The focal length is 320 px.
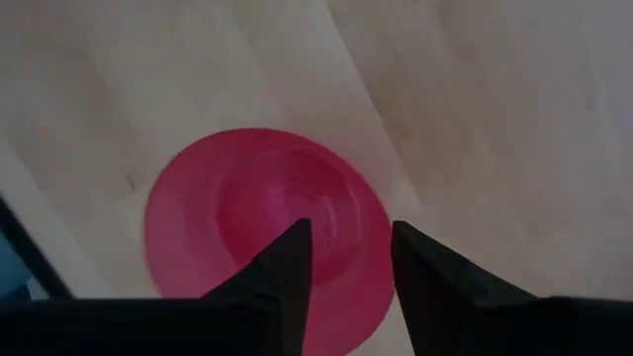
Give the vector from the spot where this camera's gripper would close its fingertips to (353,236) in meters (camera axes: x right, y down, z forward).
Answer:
(0.009, 0.014, 0.070)

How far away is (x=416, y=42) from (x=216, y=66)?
10.3cm

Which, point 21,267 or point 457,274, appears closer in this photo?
point 457,274

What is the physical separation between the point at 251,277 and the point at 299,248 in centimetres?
1.8

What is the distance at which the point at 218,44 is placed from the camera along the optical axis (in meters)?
0.167

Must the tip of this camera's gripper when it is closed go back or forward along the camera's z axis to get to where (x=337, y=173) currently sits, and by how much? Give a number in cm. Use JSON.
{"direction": "forward", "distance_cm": 6.3}

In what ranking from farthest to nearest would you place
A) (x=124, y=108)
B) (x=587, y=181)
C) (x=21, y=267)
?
(x=21, y=267), (x=124, y=108), (x=587, y=181)

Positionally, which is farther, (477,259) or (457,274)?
(477,259)

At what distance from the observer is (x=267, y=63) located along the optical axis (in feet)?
0.543

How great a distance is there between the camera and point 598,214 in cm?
15.7

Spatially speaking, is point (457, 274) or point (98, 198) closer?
point (457, 274)

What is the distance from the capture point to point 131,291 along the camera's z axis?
22.0cm

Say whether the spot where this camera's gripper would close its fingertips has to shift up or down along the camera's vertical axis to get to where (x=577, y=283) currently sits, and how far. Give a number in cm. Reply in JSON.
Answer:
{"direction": "down", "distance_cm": 3.7}

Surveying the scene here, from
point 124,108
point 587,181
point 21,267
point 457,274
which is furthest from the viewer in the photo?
point 21,267

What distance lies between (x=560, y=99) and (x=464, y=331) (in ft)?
0.457

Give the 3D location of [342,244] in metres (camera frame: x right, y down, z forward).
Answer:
(0.014, 0.037, 0.181)

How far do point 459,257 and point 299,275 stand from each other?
0.124 ft

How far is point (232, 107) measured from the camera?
17.5cm

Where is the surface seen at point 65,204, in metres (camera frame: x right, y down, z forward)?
(-0.167, 0.017, 0.210)

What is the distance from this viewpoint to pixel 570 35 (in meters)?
0.141

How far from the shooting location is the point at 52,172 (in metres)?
0.205

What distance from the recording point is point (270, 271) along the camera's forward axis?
0.069 meters

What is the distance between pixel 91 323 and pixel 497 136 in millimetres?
169

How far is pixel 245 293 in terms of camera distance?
6.0cm

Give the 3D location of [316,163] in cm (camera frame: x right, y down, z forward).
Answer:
(-0.1, -0.8, 17.2)

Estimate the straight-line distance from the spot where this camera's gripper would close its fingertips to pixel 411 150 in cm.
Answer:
7.5
